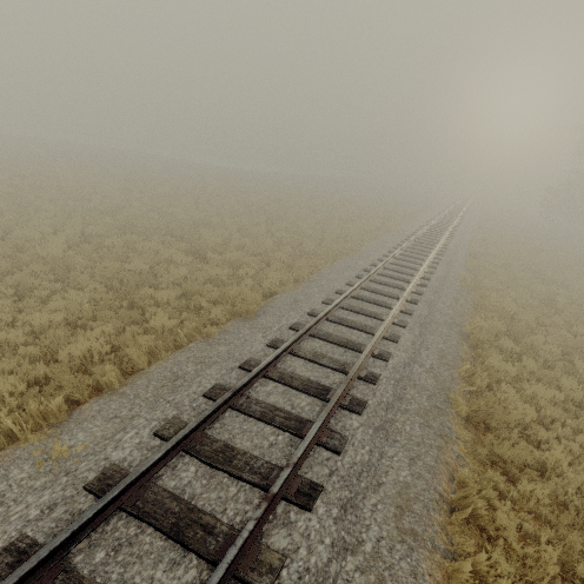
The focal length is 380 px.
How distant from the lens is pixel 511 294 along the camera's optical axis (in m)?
15.3

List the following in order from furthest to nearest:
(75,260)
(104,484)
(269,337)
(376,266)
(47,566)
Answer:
(376,266), (75,260), (269,337), (104,484), (47,566)

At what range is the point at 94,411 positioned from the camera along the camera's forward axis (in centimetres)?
606

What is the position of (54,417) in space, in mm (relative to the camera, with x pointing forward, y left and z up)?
(5881, 3557, -1903)

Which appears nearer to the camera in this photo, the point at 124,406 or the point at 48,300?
the point at 124,406

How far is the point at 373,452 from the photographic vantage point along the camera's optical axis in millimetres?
5733

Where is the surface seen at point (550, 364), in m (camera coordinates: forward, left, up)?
(10.30, -7.45, -2.09)

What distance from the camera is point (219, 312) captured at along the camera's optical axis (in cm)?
1011

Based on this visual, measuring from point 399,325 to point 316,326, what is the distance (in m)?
2.50

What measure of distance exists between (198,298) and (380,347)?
544 cm

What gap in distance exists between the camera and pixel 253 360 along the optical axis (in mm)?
7554

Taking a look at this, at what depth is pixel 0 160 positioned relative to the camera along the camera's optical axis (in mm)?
30504

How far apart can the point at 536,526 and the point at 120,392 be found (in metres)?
7.05

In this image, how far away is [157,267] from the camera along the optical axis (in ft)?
42.0

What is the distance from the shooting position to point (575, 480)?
596 cm

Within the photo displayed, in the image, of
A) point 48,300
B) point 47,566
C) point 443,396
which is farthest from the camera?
point 48,300

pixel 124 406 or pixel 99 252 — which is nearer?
pixel 124 406

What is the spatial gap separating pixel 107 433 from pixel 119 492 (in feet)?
4.92

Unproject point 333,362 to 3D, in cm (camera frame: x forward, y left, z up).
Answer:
(788, -90, -149)

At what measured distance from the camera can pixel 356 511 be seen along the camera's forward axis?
4.77 m

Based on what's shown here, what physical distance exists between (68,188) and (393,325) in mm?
22219

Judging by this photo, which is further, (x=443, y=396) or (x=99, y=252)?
(x=99, y=252)
